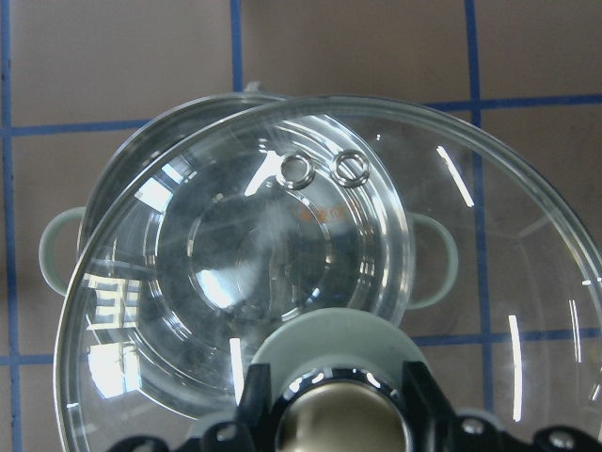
the depth at the point at (179, 177)?
Answer: Roughly 0.229 m
Give the depth of the point at (358, 418) relative to the camera.
Answer: Roughly 0.133 m
Distance of the point at (40, 239) from the lens?
Answer: Roughly 0.439 m
Compute the norm of the vector from the point at (40, 239) to the point at (389, 309).
Answer: Roughly 0.362 m
Check whether the point at (389, 309) lies at a greater depth than the point at (252, 384).
Answer: Yes
